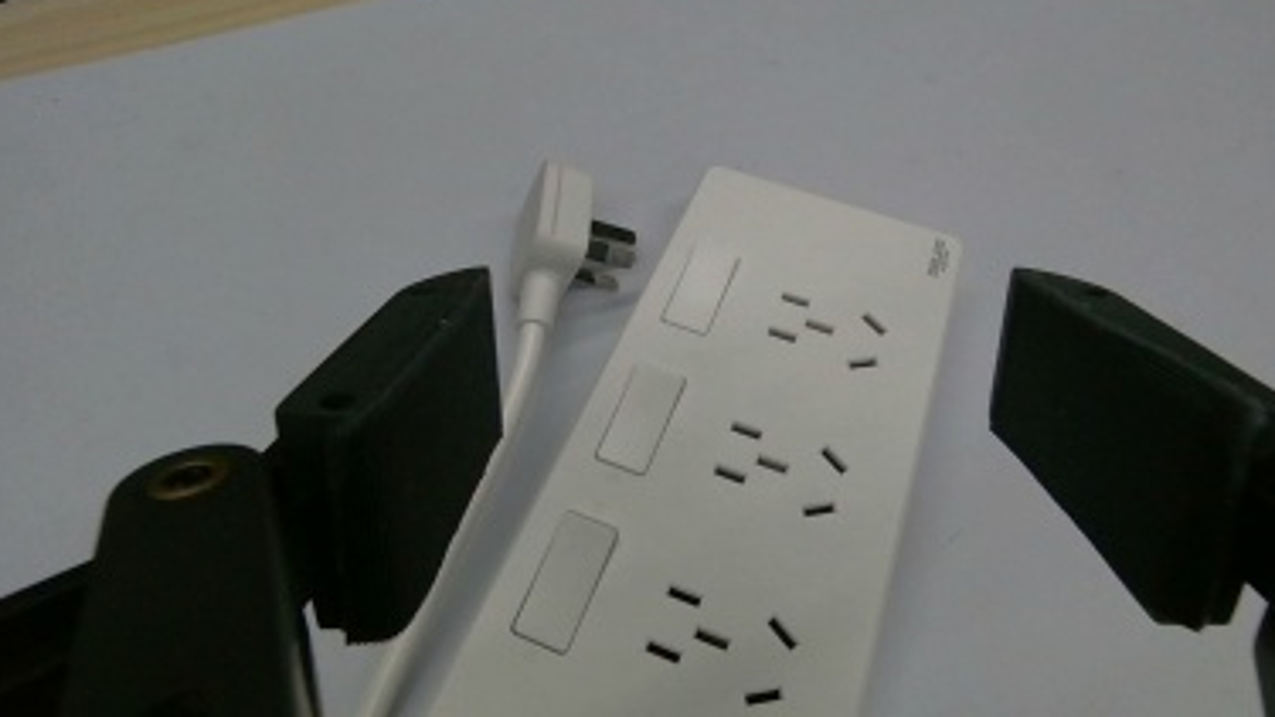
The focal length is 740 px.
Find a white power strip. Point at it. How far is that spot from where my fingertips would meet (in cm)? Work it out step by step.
Where the fingertips would meet: at (766, 322), depth: about 11.2 cm
White power strip: at (688, 599), depth: about 16.9 cm
Ahead = object depth - fingertip depth = 16.9 - 11.2 = 5.7 cm
Right of the fingertips: about -1.3 cm
Down from the fingertips: about 6.5 cm
Total distance = sqrt(ahead^2 + right^2 + down^2) = sqrt(5.7^2 + (-1.3)^2 + 6.5^2) = 8.7 cm
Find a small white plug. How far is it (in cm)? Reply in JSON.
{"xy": [566, 249], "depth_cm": 21.5}
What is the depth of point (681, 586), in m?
0.170
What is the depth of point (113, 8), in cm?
31.7
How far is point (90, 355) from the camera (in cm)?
22.7
